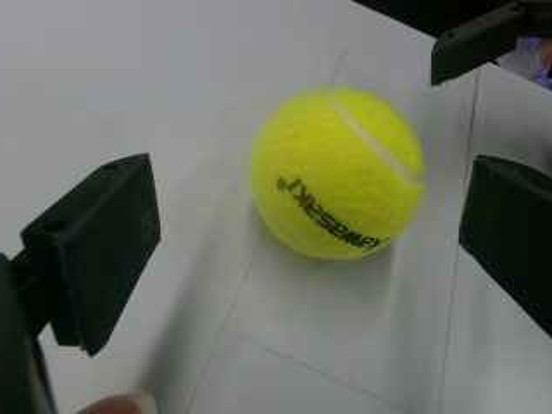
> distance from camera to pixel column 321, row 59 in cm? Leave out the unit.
23.6
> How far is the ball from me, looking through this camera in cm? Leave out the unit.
11.7
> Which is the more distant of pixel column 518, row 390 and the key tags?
Key tags not visible.
